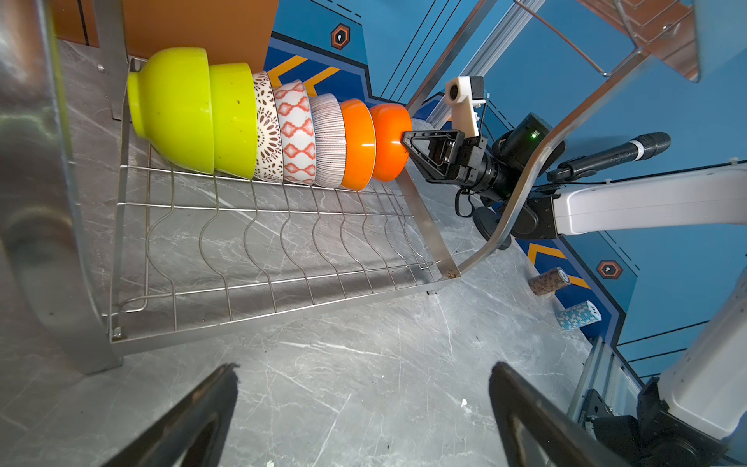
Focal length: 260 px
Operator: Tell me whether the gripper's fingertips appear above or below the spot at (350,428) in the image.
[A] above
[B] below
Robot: [A]
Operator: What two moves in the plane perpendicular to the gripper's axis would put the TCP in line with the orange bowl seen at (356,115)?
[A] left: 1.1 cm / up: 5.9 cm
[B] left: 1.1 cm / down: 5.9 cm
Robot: [A]
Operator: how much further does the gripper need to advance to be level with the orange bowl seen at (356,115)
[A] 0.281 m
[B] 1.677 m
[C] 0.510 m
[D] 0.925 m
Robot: [A]
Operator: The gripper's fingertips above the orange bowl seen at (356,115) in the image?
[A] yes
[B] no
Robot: [B]
